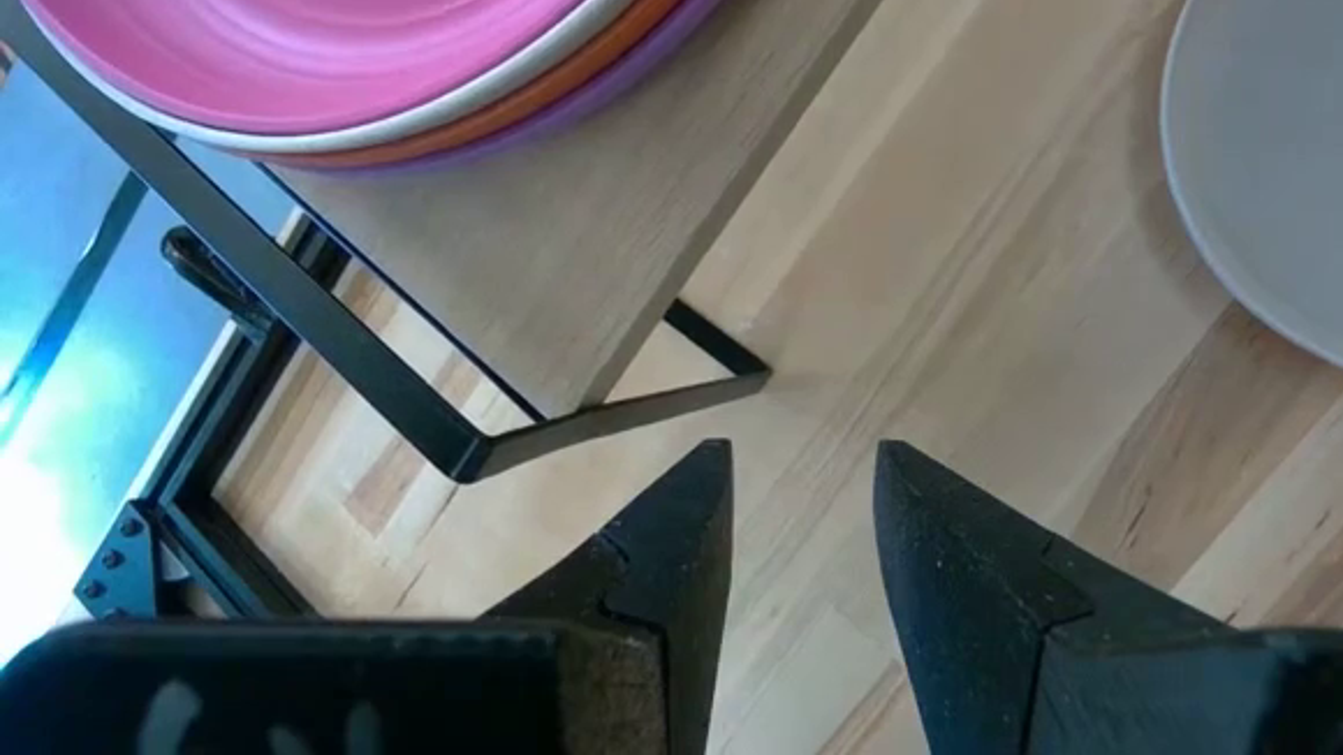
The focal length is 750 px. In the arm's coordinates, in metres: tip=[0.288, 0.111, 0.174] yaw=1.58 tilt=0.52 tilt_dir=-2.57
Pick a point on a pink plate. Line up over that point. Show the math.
Pink plate: at (357, 24)
Going straight down, the gripper lands at: (920, 436)
Offset right in the image ≈ -0.082 m
Offset up in the image ≈ 0.081 m
Image right, in the arm's axes = (cos(yaw), sin(yaw)) = (cos(1.58), sin(1.58)) = (-0.009, 1.000)
Image up, in the arm's axes = (-sin(yaw), cos(yaw)) = (-1.000, -0.009)
Move = offset right × image right + offset up × image up = -0.082 × (-0.009, 1.000) + 0.081 × (-1.000, -0.009) = (-0.080, -0.083) m
Target = tip + move = (0.288, 0.111) + (-0.080, -0.083) = (0.208, 0.028) m
Distance to move = √((-0.080)² + (-0.083)²) = 0.115 m
Lined up to begin with (within 0.02 m)? 0.115 ≥ 0.02, so no
